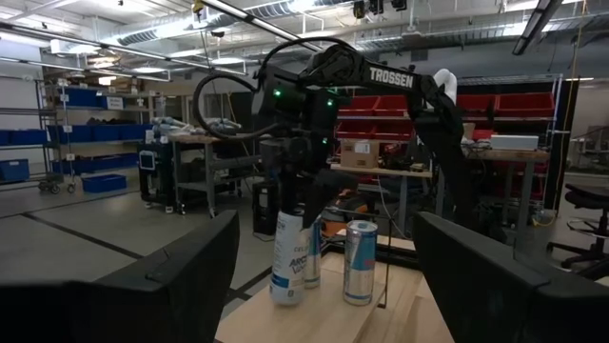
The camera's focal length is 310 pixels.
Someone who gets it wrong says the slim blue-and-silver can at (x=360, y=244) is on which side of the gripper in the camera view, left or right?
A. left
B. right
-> A.
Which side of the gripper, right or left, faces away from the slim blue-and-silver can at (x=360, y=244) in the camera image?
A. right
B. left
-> B.
